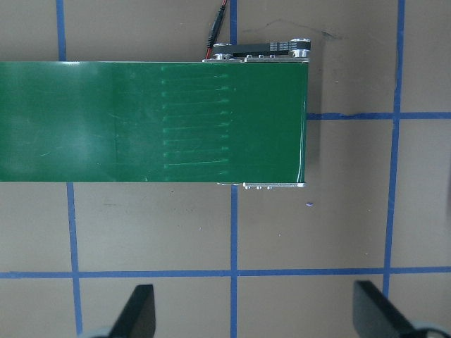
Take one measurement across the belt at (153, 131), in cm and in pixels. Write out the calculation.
Actual span ≈ 14.6 cm
Edge pixels: (153, 63), (153, 181)
Span in the image = 181 − 63 = 118 px
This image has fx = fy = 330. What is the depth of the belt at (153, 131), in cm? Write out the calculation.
Depth = focal length × actual span ÷ span in the image = 330 × 14.6 ÷ 118 = 40.8 cm
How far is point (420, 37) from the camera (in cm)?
46.3
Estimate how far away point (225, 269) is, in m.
0.504
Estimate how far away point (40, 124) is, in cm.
40.3
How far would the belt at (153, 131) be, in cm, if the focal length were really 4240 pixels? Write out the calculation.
Depth = focal length × actual span ÷ span in the image = 4240 × 14.6 ÷ 118 = 524.6 cm
